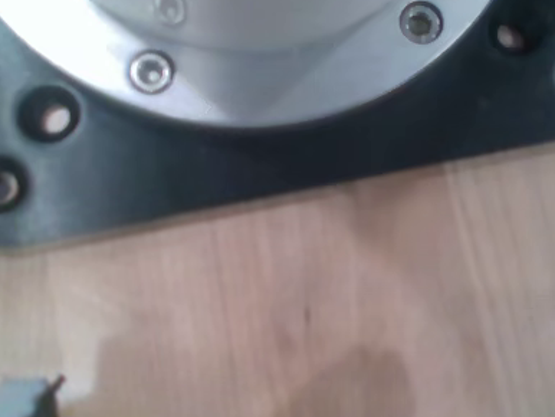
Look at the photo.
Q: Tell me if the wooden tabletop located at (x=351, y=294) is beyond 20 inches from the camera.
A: no
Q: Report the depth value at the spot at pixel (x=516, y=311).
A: 7.2 inches
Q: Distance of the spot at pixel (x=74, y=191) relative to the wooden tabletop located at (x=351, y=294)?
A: 2.4 inches
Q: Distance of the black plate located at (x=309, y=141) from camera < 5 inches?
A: no
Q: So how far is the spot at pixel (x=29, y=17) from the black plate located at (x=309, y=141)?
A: 2.4 inches
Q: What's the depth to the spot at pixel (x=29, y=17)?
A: 6.8 inches
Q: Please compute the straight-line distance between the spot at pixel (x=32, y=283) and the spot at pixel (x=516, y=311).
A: 3.9 inches
